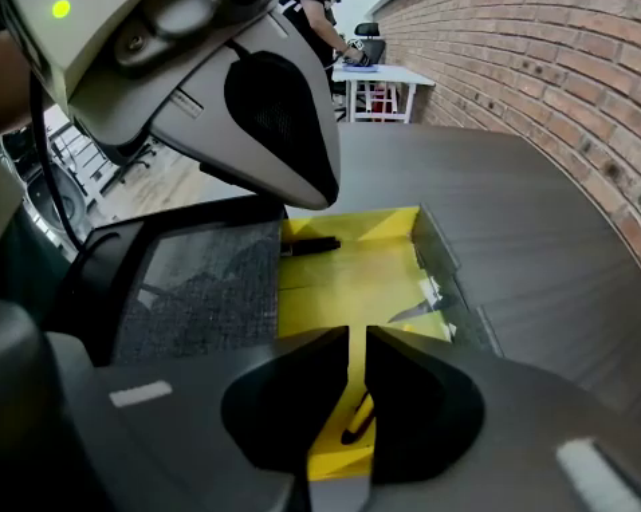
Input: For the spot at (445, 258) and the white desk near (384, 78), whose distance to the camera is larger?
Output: the white desk near (384, 78)
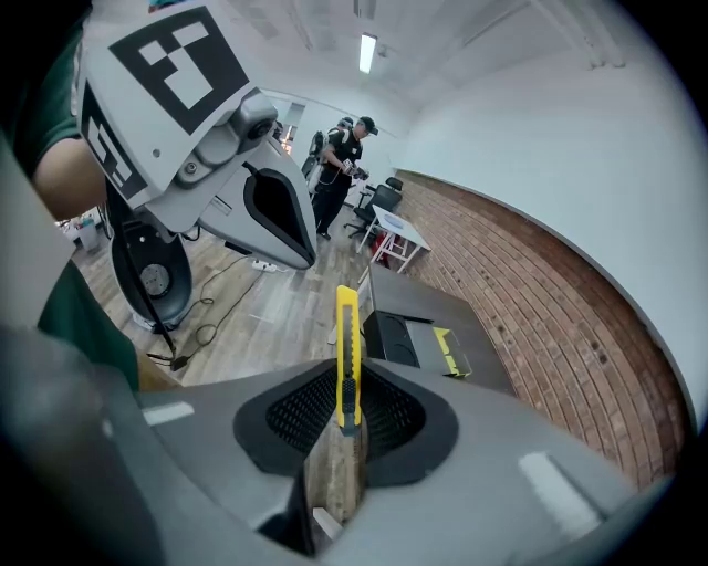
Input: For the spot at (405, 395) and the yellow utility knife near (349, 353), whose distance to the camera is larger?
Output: the yellow utility knife near (349, 353)
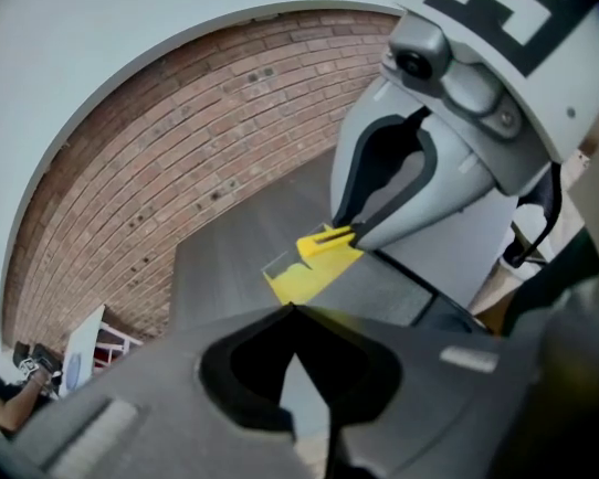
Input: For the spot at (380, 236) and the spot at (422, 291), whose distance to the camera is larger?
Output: the spot at (422, 291)
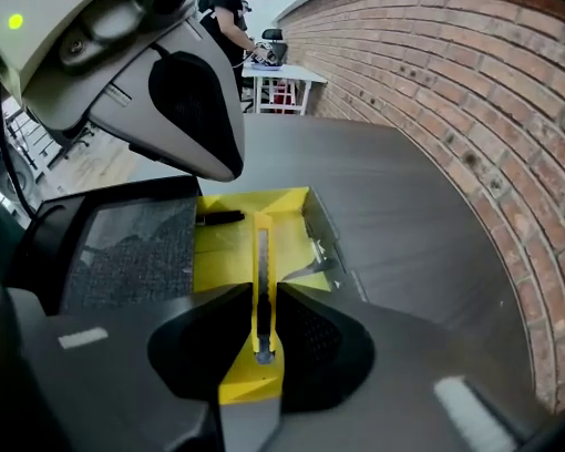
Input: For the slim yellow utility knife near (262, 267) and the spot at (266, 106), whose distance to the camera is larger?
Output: the spot at (266, 106)
